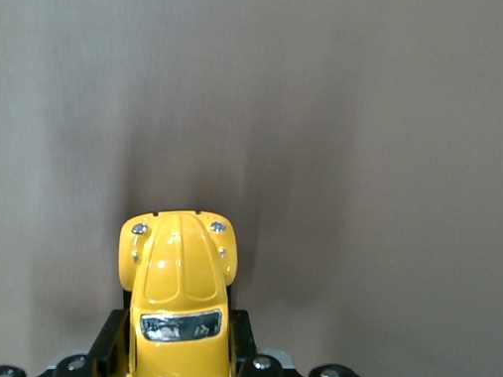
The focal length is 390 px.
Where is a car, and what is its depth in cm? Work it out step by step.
Pixel: (178, 254)
Endpoints: (129, 314), (228, 314)
Apparent size = 228 - 129 = 99 px
Actual size ≈ 3.5 cm
Depth = focal length · actual size / apparent size = 390 · 3.5 / 99 = 13.8 cm
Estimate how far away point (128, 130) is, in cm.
15.7
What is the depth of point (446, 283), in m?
0.182
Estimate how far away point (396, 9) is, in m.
0.165
